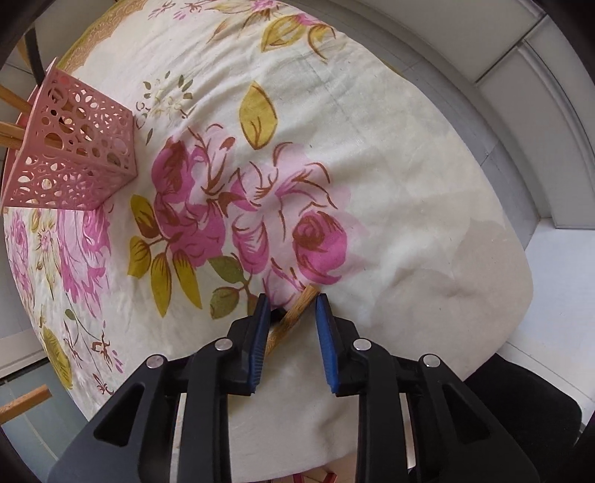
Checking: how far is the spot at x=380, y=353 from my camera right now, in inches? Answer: 2.8 in
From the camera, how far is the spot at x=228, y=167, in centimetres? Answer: 12.8 cm
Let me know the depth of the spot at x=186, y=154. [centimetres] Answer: 13.1 cm
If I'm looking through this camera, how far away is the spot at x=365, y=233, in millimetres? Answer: 122 mm
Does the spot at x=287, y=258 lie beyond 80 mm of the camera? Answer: Yes
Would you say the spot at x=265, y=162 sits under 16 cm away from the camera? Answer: Yes
